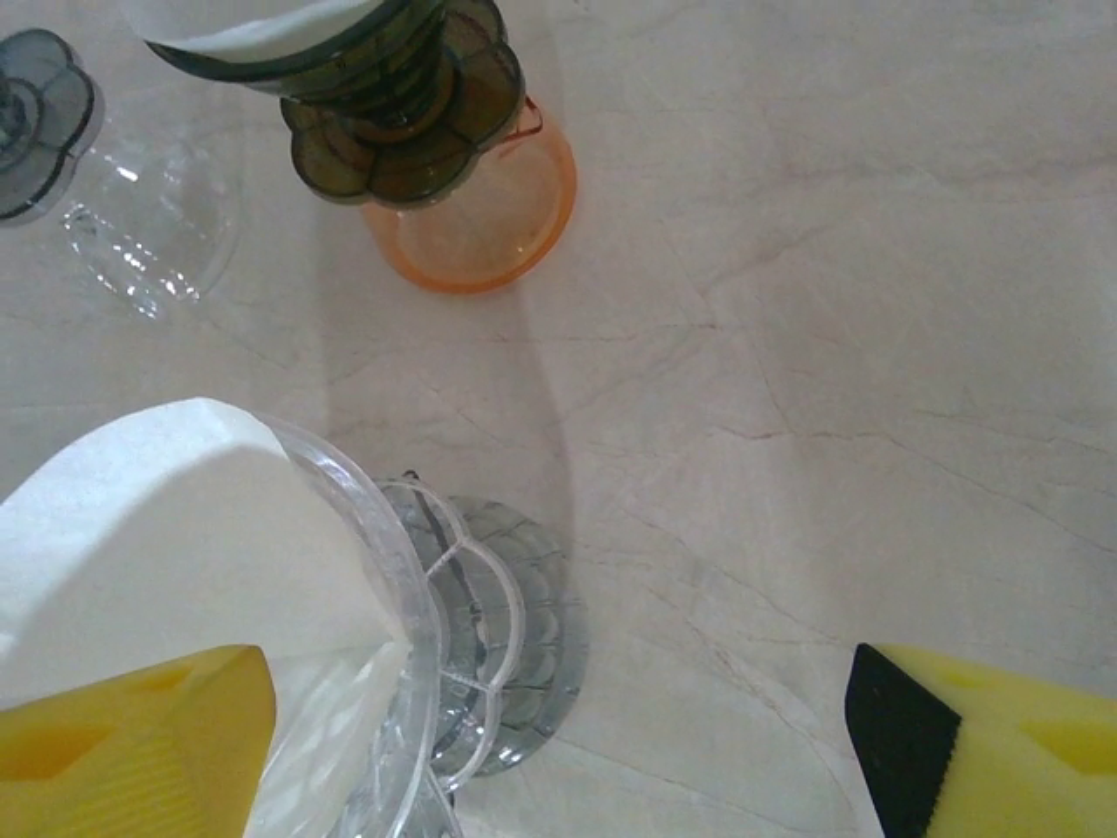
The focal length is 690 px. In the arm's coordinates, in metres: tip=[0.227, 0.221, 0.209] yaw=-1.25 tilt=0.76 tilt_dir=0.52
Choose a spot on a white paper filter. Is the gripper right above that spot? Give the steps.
White paper filter: pixel (171, 536)
Where the gripper would land: (655, 641)
Offset right in the picture ≈ -0.089 m
Offset up in the picture ≈ 0.025 m
Picture right, in the arm's axes = (cos(yaw), sin(yaw)) = (cos(-1.25), sin(-1.25)) = (0.315, -0.949)
Picture up, in the arm's axes = (-sin(yaw), cos(yaw)) = (0.949, 0.315)
Move = offset right × picture right + offset up × picture up = -0.089 × (0.315, -0.949) + 0.025 × (0.949, 0.315) = (-0.004, 0.092) m
Goal = tip + move = (0.227, 0.221) + (-0.004, 0.092) = (0.223, 0.313) m
Length of the move = √((-0.004)² + 0.092²) = 0.092 m
Lined up (within 0.02 m)? 0.092 ≥ 0.02, so no
